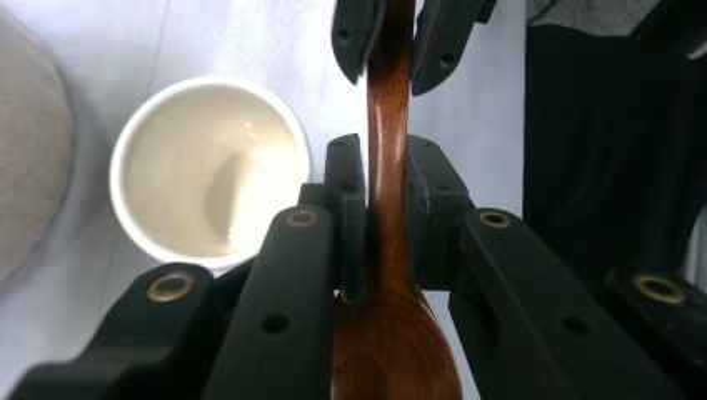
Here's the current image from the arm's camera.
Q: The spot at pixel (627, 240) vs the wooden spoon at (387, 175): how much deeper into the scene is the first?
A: 0.175 m
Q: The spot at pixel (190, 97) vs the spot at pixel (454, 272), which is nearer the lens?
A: the spot at pixel (454, 272)
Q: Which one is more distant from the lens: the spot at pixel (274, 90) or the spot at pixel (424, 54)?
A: the spot at pixel (274, 90)
